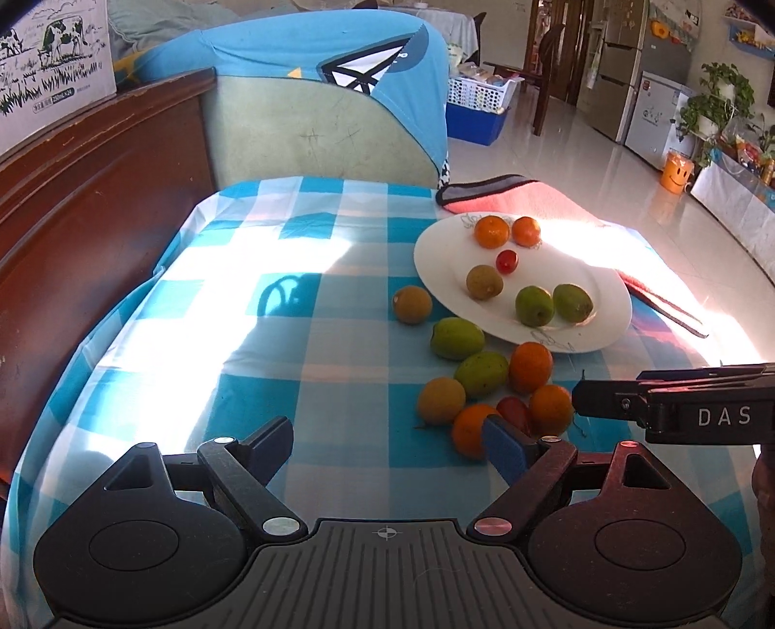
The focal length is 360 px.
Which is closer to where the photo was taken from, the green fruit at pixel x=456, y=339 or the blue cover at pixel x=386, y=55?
the green fruit
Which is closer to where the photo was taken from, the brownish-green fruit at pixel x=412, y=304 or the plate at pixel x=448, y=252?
the brownish-green fruit
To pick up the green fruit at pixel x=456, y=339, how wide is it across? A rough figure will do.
3 centimeters
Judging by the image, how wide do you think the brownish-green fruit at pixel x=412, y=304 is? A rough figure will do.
3 centimeters
